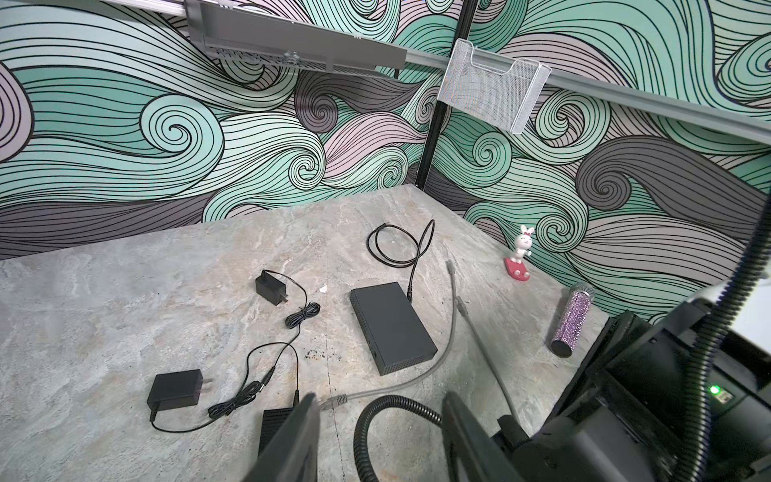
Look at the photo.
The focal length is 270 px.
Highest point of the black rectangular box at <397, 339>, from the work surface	28 mm
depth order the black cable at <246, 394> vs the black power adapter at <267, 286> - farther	The black power adapter
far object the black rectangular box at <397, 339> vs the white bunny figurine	The white bunny figurine
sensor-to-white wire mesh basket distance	710 mm
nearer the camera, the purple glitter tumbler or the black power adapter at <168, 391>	The black power adapter
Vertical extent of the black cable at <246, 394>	19 mm
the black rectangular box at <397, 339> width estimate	105 mm
